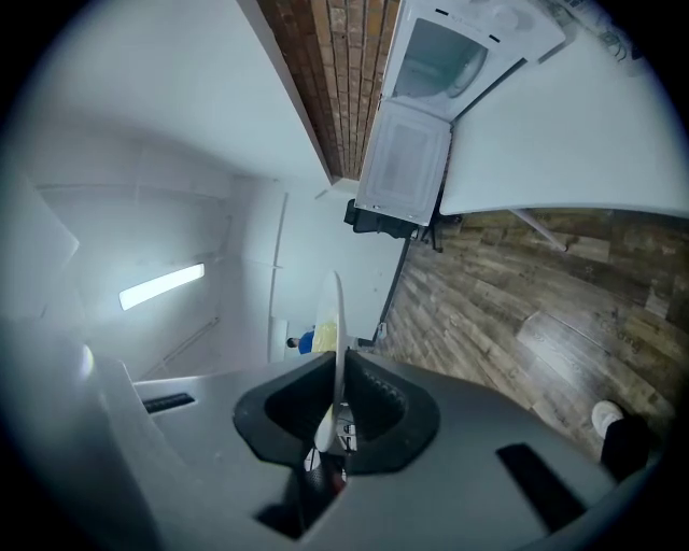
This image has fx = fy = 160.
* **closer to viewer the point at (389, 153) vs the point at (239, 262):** The point at (389, 153)
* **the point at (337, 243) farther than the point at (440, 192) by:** 2.09 meters
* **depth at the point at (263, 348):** 3.14 meters
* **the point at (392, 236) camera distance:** 1.84 meters
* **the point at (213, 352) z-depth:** 2.97 meters
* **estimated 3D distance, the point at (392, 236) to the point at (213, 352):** 4.41 meters
